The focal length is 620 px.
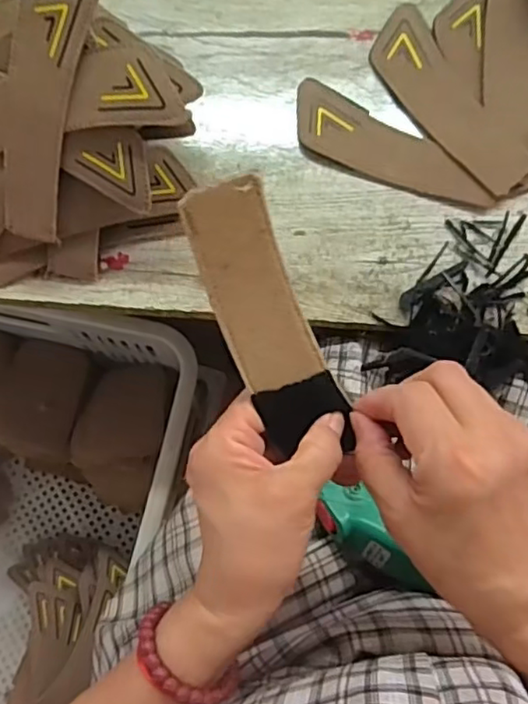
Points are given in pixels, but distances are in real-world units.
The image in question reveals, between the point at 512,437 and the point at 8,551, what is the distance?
0.673m

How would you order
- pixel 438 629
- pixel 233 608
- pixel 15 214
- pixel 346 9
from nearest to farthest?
pixel 233 608 < pixel 438 629 < pixel 15 214 < pixel 346 9

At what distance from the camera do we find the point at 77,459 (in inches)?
26.39

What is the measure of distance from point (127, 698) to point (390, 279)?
0.311 meters

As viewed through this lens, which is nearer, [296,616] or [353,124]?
[296,616]

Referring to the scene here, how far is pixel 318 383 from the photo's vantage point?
30.4 cm

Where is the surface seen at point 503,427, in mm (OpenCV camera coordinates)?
(105, 35, 267)

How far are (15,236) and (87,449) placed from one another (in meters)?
0.293

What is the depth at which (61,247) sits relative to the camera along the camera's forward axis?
448mm

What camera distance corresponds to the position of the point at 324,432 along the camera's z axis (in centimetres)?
29.8

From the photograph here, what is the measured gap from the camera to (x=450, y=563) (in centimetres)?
25.7

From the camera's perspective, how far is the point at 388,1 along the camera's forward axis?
50.0 cm

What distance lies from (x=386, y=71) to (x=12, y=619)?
2.318 feet

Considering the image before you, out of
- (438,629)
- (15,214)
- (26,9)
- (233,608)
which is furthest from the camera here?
(15,214)

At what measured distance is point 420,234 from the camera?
45.1cm

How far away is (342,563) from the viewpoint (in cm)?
40.0

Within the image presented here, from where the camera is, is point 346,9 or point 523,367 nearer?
point 523,367

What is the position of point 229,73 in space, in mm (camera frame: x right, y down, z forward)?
(-26, -203, 496)

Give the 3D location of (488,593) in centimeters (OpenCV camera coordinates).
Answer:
(9.7, 10.5, 25.3)

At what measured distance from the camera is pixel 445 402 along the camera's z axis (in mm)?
273

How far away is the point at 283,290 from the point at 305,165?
21.4cm

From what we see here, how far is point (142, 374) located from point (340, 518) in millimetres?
397

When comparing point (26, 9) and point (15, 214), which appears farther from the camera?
point (15, 214)
